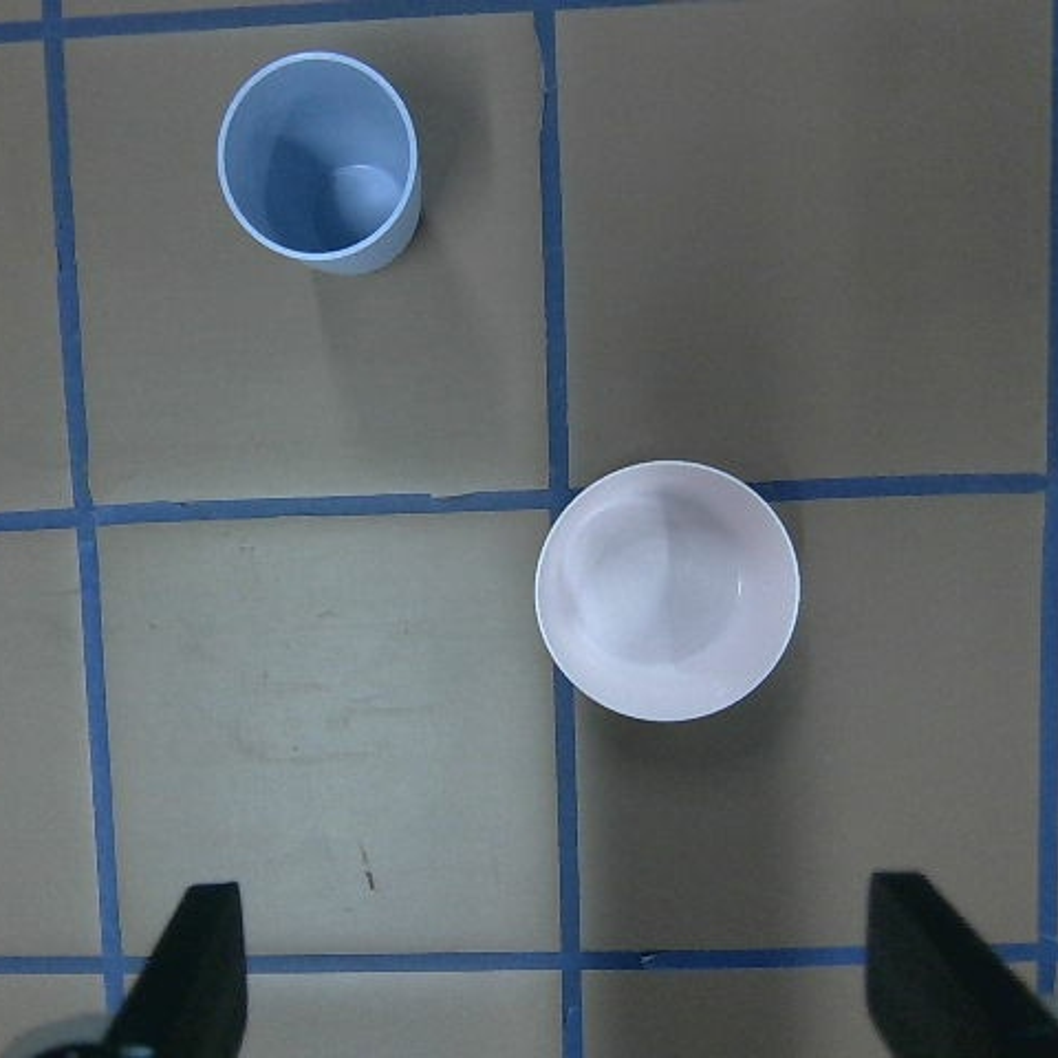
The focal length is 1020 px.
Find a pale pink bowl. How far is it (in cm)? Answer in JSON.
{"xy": [666, 589], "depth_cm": 50.0}
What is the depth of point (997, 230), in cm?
48.1
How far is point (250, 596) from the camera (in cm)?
51.3
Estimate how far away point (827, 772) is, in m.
0.507
